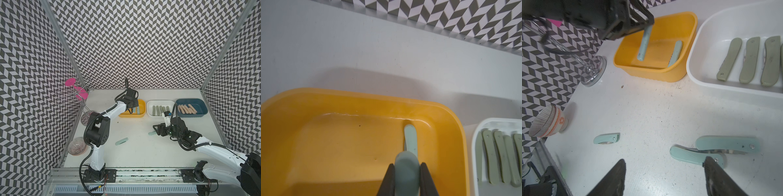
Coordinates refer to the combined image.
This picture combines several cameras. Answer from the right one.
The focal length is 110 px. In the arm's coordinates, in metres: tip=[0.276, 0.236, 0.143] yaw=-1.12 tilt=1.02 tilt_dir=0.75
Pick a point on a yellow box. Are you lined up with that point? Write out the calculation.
Yellow box: at (663, 70)
Spot straight below the gripper: (689, 164)
Error right in the picture: about -0.025 m
Error up in the picture: about 0.173 m
Picture right, in the arm's axes = (cos(yaw), sin(yaw)) = (cos(-1.12), sin(-1.12)) = (0.436, -0.900)
Picture up, in the arm's axes = (-sin(yaw), cos(yaw)) = (0.900, 0.436)
Move = error right * picture right + error up * picture up = -0.025 * (0.436, -0.900) + 0.173 * (0.900, 0.436) = (0.145, 0.098) m
Target = tip + move = (0.276, 0.236) + (0.145, 0.098) = (0.421, 0.334) m
Distance to move = sqrt(0.145^2 + 0.098^2) = 0.175 m
Lined up (within 0.02 m)? 0.175 >= 0.02, so no
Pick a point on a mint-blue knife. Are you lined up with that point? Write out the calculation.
Mint-blue knife: at (645, 44)
Spot straight below the gripper: (689, 164)
Error right in the picture: about -0.047 m
Error up in the picture: about 0.209 m
Picture right, in the arm's axes = (cos(yaw), sin(yaw)) = (cos(-1.12), sin(-1.12)) = (0.436, -0.900)
Picture up, in the arm's axes = (-sin(yaw), cos(yaw)) = (0.900, 0.436)
Move = error right * picture right + error up * picture up = -0.047 * (0.436, -0.900) + 0.209 * (0.900, 0.436) = (0.168, 0.133) m
Target = tip + move = (0.276, 0.236) + (0.168, 0.133) = (0.444, 0.369) m
Distance to move = sqrt(0.168^2 + 0.133^2) = 0.214 m
Lined up (within 0.02 m)? 0.214 >= 0.02, so no
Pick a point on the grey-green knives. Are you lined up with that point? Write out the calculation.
Grey-green knives: at (749, 61)
Spot straight below the gripper: (689, 164)
Error right in the picture: about 0.141 m
Error up in the picture: about 0.170 m
Picture right, in the arm's axes = (cos(yaw), sin(yaw)) = (cos(-1.12), sin(-1.12)) = (0.436, -0.900)
Picture up, in the arm's axes = (-sin(yaw), cos(yaw)) = (0.900, 0.436)
Move = error right * picture right + error up * picture up = 0.141 * (0.436, -0.900) + 0.170 * (0.900, 0.436) = (0.214, -0.053) m
Target = tip + move = (0.276, 0.236) + (0.214, -0.053) = (0.490, 0.183) m
Distance to move = sqrt(0.214^2 + (-0.053)^2) = 0.220 m
Lined up (within 0.02 m)? 0.220 >= 0.02, so no
